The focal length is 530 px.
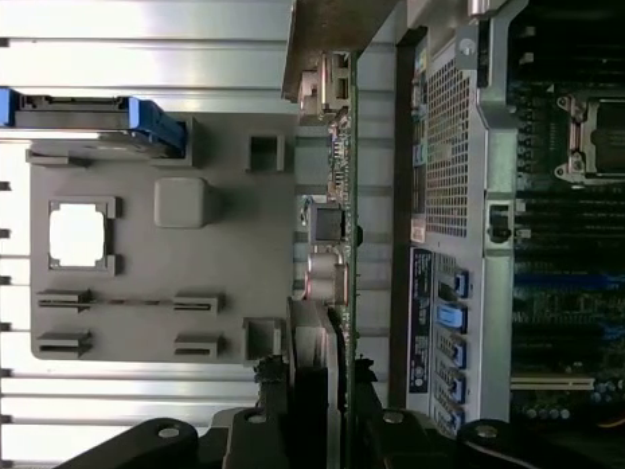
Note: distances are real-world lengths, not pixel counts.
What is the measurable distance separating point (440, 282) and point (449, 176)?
113mm

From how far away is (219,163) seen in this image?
43.0cm

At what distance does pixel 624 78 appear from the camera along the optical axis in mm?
427

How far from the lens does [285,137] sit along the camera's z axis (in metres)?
0.43

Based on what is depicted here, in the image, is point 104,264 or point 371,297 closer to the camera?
point 104,264

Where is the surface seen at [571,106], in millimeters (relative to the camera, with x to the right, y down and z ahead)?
(205, -101, 426)

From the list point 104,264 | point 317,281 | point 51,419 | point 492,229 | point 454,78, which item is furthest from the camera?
point 51,419

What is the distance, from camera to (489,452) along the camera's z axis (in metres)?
0.10

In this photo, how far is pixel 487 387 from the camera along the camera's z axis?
0.28 m

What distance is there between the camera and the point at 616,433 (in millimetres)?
423

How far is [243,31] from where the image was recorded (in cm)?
43.0

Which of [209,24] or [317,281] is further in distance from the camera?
[209,24]

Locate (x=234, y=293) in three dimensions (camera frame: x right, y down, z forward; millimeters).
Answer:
(-65, 49, 436)

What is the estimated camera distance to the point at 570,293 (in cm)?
43.7

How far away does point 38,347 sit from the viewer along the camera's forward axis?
16.20 inches

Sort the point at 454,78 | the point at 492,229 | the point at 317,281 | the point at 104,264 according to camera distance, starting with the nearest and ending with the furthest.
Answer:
1. the point at 317,281
2. the point at 492,229
3. the point at 454,78
4. the point at 104,264

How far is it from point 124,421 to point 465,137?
356mm

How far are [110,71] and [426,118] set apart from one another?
259 mm

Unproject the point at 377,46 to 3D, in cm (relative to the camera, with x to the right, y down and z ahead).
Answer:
(5.3, -15.4, 43.4)

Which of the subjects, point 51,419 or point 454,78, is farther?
point 51,419

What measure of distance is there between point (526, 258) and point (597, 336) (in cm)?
8.8

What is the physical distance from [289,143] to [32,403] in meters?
0.31

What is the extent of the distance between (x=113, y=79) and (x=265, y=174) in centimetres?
14.9
